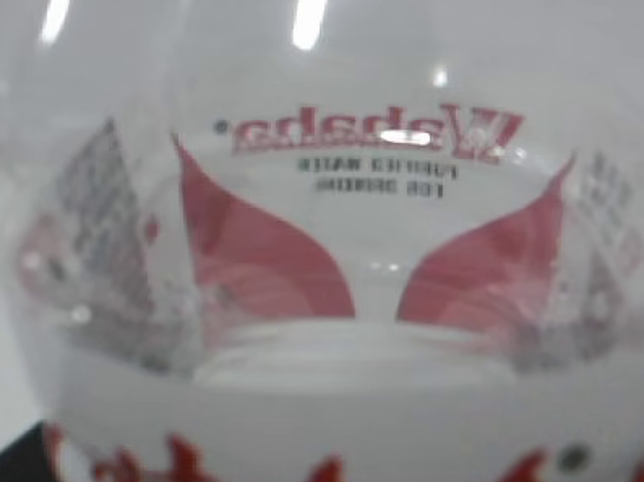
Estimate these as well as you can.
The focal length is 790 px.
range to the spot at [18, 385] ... 29.7 centimetres
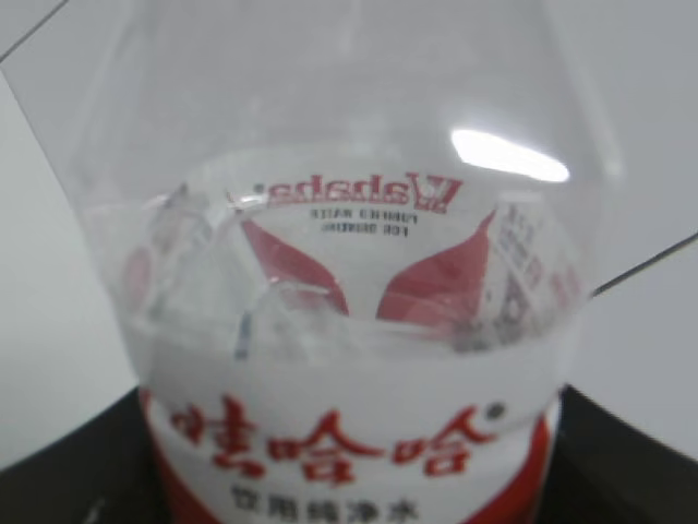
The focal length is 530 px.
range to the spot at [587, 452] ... 6.8 centimetres
